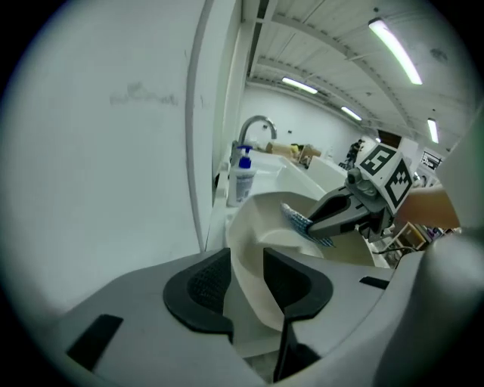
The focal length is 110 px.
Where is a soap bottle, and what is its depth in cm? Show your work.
Location: (240, 179)
Endpoints: (230, 175), (253, 177)
Size in the image = √((253 − 230)² + (177 − 175)²) = 23 px
Real size ≈ 6.1 cm
Distance = focal length × real size ÷ size in the image = 110 × 6.1 ÷ 23 = 29.2 cm
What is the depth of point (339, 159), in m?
4.519
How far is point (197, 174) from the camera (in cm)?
11.3
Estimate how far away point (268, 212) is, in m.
0.299
